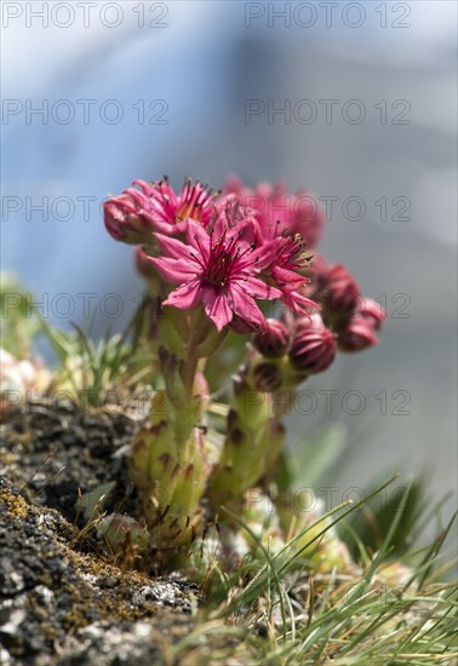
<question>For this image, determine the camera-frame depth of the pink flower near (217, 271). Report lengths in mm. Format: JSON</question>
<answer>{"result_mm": 240}</answer>
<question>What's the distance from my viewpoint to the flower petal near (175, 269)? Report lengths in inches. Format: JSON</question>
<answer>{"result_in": 9.4}</answer>
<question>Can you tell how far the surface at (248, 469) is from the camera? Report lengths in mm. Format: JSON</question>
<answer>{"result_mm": 272}</answer>
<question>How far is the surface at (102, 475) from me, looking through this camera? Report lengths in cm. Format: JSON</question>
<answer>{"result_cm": 27.3}</answer>
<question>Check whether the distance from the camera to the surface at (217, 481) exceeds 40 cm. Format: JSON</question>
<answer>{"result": false}</answer>
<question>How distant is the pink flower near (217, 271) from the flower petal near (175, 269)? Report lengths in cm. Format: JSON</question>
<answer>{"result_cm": 0.7}</answer>
